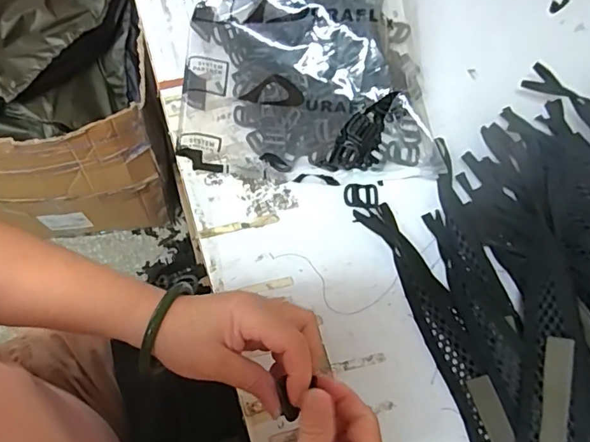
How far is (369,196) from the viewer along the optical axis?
54.5cm

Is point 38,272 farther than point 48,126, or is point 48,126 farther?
point 48,126

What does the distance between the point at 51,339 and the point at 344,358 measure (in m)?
0.305

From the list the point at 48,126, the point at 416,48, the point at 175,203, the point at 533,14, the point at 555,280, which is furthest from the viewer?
the point at 175,203

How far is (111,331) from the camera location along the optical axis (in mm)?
336

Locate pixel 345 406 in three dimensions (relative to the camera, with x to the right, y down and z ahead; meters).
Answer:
(0.032, 0.127, 0.333)

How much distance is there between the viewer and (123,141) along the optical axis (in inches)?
33.37

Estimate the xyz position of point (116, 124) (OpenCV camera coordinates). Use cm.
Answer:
(-30.1, -16.0, 80.3)

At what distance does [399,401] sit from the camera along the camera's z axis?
1.547 feet

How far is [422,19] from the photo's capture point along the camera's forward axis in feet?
2.025

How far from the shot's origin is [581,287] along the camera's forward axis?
18.92 inches

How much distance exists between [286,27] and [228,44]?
3.24 inches

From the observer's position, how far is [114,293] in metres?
0.329

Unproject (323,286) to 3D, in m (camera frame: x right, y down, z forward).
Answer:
(0.026, 0.068, 0.504)

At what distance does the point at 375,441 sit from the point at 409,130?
1.195ft

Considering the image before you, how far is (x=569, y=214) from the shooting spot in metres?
0.513

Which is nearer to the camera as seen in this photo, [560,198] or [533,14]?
[560,198]

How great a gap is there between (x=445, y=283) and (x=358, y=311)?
3.79 inches

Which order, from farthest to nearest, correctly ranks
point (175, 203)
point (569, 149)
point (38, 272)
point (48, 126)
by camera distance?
point (175, 203)
point (48, 126)
point (569, 149)
point (38, 272)

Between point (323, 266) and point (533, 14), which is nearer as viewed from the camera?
point (323, 266)

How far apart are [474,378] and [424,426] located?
66 mm

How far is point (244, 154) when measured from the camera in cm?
54.5

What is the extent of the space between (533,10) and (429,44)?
6.48 inches
